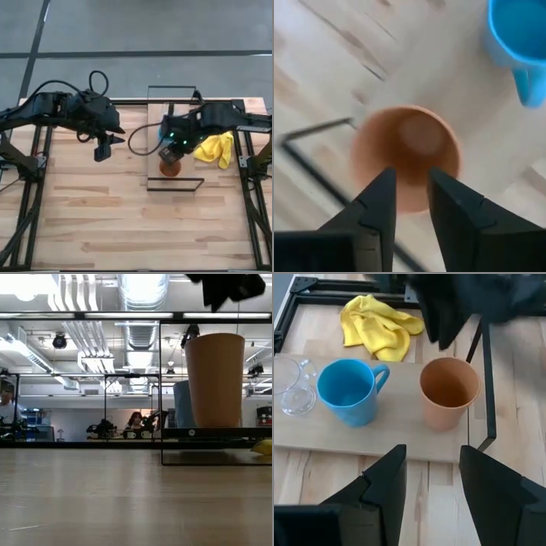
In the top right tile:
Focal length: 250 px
Can you confirm the jaws are lined up with the brown-orange cup at 406,152 to within 4 cm? Reply YES or NO.
Answer: NO
What's the approach-axis offset to the brown-orange cup at 406,152 from the fingertips?
Answer: 15.9 cm
